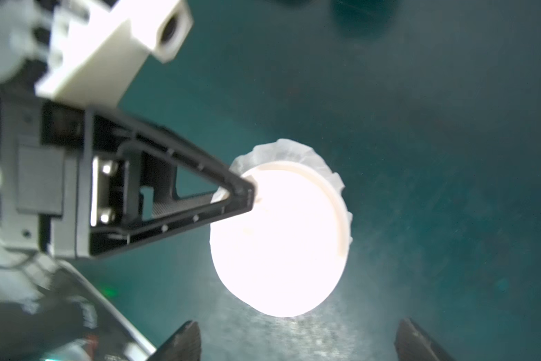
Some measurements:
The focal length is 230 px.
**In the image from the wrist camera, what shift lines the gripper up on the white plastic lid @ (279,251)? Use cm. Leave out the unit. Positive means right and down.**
(-0.7, -0.4)

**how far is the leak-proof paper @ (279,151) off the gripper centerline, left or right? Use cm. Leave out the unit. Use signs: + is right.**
-0.9

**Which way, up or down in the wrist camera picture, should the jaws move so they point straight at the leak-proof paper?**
up

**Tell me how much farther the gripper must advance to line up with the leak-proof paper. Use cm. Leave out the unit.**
9.2

